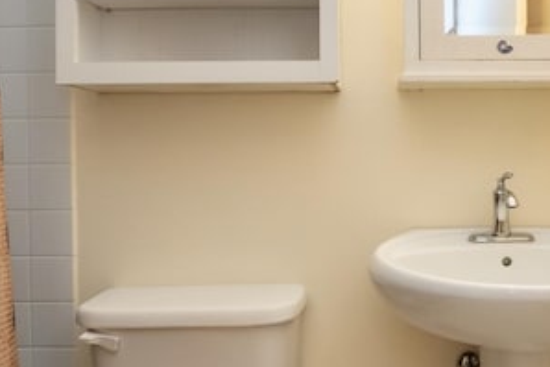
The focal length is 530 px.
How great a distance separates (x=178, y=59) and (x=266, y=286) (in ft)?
1.88

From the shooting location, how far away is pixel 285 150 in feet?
4.16

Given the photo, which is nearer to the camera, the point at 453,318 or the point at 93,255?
the point at 453,318

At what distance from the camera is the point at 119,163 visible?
1.32 m

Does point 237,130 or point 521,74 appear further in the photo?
point 237,130

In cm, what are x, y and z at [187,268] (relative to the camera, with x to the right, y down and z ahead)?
(-20, 19, 131)

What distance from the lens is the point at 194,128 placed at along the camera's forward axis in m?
1.29

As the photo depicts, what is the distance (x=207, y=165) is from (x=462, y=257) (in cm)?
62

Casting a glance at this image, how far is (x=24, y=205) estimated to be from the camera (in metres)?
1.34

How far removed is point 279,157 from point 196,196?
0.71 feet

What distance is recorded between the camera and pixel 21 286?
135cm

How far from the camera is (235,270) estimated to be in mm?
1297

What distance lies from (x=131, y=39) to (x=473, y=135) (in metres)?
0.84

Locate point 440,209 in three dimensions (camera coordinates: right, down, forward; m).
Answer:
(0.40, 0.06, 1.22)

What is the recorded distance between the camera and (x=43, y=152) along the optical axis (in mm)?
1328

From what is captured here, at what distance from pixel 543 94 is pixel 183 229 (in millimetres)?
914

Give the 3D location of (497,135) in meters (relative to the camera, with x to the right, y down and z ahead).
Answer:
(0.53, -0.11, 1.20)

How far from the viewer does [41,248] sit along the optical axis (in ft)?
4.39

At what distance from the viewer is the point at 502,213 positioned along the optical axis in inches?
44.1

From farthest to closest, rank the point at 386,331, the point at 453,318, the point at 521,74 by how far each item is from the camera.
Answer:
1. the point at 386,331
2. the point at 521,74
3. the point at 453,318

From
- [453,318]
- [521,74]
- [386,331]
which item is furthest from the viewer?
[386,331]

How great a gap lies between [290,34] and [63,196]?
65 cm
